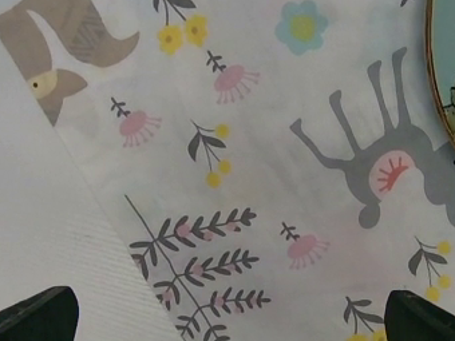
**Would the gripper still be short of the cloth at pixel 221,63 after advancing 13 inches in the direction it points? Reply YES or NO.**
NO

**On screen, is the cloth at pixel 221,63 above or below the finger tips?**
In the image, the cloth at pixel 221,63 is above the finger tips.

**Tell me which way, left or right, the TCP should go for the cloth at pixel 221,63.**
The side of the gripper that the cloth at pixel 221,63 is on is the left.

